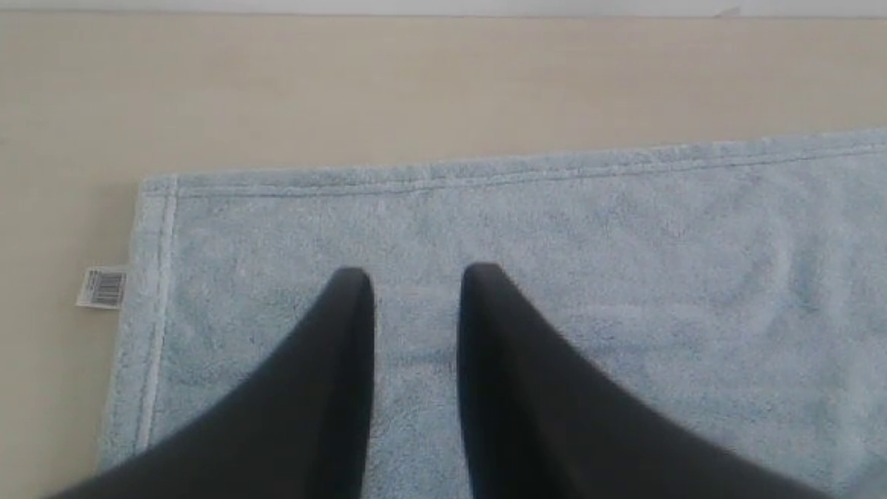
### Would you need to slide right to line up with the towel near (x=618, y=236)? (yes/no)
Yes

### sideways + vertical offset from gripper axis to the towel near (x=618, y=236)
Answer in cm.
11.8 cm to the right; 13.0 cm down

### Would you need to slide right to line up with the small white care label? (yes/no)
No

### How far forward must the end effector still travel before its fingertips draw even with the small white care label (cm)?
Approximately 25.3 cm

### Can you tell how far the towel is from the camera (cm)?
Approximately 44.5 cm

